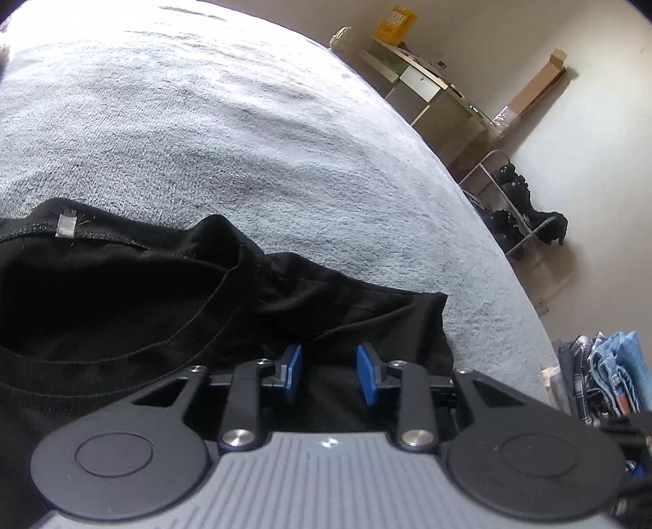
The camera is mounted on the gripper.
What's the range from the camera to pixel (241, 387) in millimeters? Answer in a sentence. The picture puts pixel (241, 387) at a depth of 87 mm.
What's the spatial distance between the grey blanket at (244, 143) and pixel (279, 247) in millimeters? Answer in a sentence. The estimated distance from pixel (279, 247) to the grey blanket at (244, 143) is 110 mm.
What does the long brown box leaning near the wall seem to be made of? Cardboard
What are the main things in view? Black garment, grey bedding, shoe rack with shoes, cardboard box, small desk or cabinet, pile of clothes, gripper
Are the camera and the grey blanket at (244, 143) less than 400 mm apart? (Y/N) Y.
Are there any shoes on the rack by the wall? Yes, black ones
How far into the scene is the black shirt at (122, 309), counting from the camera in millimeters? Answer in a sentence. The distance from the camera to the black shirt at (122, 309) is 108 mm.
